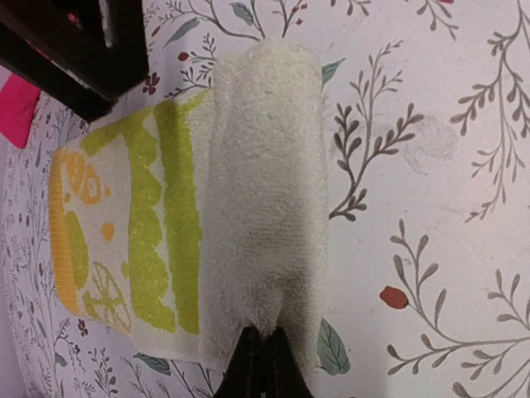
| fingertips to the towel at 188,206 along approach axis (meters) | 0.05 |
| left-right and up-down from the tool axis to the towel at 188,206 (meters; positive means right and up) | (-0.03, 0.03) |
